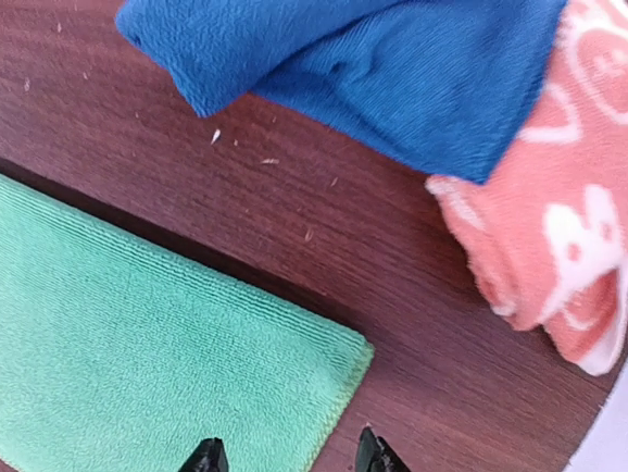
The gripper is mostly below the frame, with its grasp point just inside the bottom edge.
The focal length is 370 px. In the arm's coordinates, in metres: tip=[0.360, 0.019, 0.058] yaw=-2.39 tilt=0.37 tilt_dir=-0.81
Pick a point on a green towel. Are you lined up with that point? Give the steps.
Green towel: pixel (93, 352)
Going straight down, the gripper lands at: (292, 390)
Gap right in the picture: about -0.087 m
Gap up in the picture: about 0.013 m
Picture right, in the arm's axes = (cos(yaw), sin(yaw)) = (cos(-2.39), sin(-2.39)) = (-0.731, -0.683)
Picture up, in the arm's axes = (-sin(yaw), cos(yaw)) = (0.683, -0.731)
Move = gap right * picture right + gap up * picture up = -0.087 * (-0.731, -0.683) + 0.013 * (0.683, -0.731) = (0.072, 0.050) m
New position = tip + move = (0.360, 0.019) + (0.072, 0.050) = (0.432, 0.069) m
Distance to move = sqrt(0.072^2 + 0.050^2) = 0.088 m
Lined up (within 0.02 m)? 0.088 >= 0.02, so no
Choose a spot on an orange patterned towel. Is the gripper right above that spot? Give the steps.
Orange patterned towel: pixel (540, 231)
Going straight down, the gripper lands at: (292, 390)
Gap right in the picture: about 0.081 m
Gap up in the picture: about 0.062 m
Picture right, in the arm's axes = (cos(yaw), sin(yaw)) = (cos(-2.39), sin(-2.39)) = (-0.731, -0.683)
Picture up, in the arm's axes = (-sin(yaw), cos(yaw)) = (0.683, -0.731)
Move = gap right * picture right + gap up * picture up = 0.081 * (-0.731, -0.683) + 0.062 * (0.683, -0.731) = (-0.017, -0.101) m
New position = tip + move = (0.360, 0.019) + (-0.017, -0.101) = (0.343, -0.082) m
Distance to move = sqrt((-0.017)^2 + (-0.101)^2) = 0.102 m
Lined up (within 0.02 m)? 0.102 >= 0.02, so no
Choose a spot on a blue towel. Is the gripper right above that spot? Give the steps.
Blue towel: pixel (431, 82)
Going straight down, the gripper lands at: (292, 390)
Gap right in the picture: about 0.053 m
Gap up in the picture: about 0.117 m
Picture right, in the arm's axes = (cos(yaw), sin(yaw)) = (cos(-2.39), sin(-2.39)) = (-0.731, -0.683)
Picture up, in the arm's axes = (-sin(yaw), cos(yaw)) = (0.683, -0.731)
Move = gap right * picture right + gap up * picture up = 0.053 * (-0.731, -0.683) + 0.117 * (0.683, -0.731) = (0.041, -0.122) m
New position = tip + move = (0.360, 0.019) + (0.041, -0.122) = (0.401, -0.103) m
Distance to move = sqrt(0.041^2 + (-0.122)^2) = 0.129 m
Lined up (within 0.02 m)? 0.129 >= 0.02, so no
